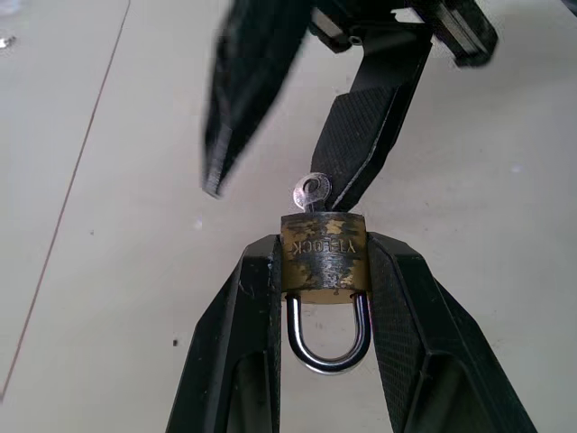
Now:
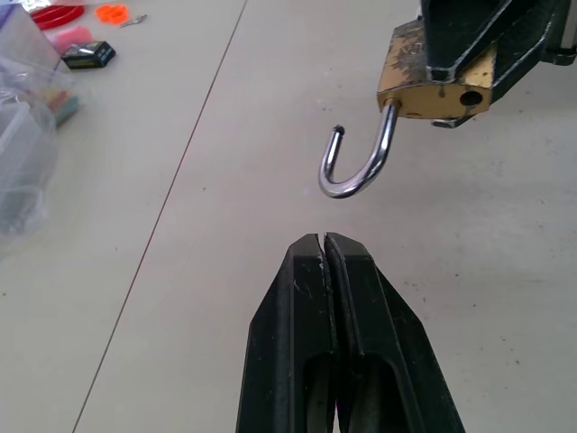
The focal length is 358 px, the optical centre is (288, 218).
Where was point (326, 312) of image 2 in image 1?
on the gripper
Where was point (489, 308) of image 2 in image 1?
hidden
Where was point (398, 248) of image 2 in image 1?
hidden
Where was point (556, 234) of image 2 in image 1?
[440, 239]
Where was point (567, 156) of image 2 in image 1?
[445, 156]
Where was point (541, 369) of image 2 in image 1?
hidden
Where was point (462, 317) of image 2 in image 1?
hidden
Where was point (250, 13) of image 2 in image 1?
[128, 30]
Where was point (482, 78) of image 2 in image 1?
moved
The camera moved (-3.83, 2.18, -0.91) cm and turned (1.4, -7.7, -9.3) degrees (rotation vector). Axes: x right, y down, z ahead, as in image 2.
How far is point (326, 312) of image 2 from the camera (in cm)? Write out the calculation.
Match in image 1: it moves with the camera, so can't triangulate
Estimated depth ≈ 6.5 cm
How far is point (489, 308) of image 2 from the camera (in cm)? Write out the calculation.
Match in image 1: hidden, so can't triangulate
Estimated depth ≈ 16.6 cm
